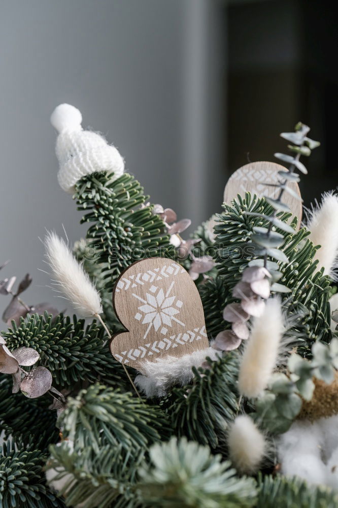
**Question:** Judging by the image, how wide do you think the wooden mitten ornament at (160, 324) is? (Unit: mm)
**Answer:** 58 mm

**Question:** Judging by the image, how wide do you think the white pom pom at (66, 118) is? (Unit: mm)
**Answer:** 22 mm

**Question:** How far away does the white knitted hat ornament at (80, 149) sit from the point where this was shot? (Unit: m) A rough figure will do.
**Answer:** 0.48 m

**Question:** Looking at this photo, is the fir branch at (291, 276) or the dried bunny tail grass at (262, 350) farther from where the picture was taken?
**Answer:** the fir branch

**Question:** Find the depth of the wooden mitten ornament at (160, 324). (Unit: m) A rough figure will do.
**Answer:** 0.44 m

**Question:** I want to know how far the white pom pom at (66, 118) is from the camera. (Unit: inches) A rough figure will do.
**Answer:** 19 in

